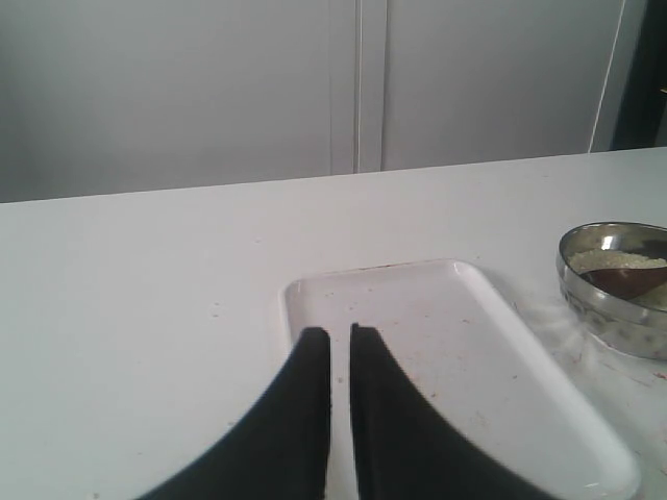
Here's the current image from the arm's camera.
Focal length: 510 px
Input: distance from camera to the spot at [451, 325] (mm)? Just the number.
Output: 445
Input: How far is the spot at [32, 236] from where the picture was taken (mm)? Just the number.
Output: 604
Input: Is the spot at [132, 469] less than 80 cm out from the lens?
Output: Yes
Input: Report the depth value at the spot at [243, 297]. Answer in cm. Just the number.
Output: 49.2
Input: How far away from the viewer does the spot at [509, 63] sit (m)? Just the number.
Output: 0.953
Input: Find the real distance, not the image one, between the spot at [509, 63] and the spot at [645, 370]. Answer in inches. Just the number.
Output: 27.3
